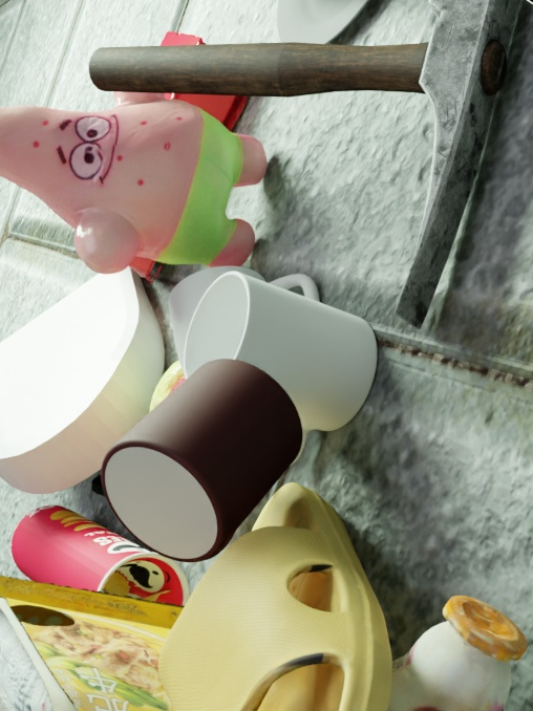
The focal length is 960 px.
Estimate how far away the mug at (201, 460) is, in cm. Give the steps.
Opposite edges: (132, 536), (284, 390)
True span ≈ 11.1 cm
Span in pixels = √((284 − 132)² + (536 − 390)²) = 211 px
Distance = focal length × true span ÷ span in pixels = 960 × 11.1 ÷ 211 = 50.5 cm
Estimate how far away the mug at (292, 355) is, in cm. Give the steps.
Opposite edges: (170, 296), (370, 389)
True span ≈ 13.2 cm
Span in pixels = √((370 − 170)² + (389 − 296)²) = 221 px
Distance = focal length × true span ÷ span in pixels = 960 × 13.2 ÷ 221 = 57.3 cm
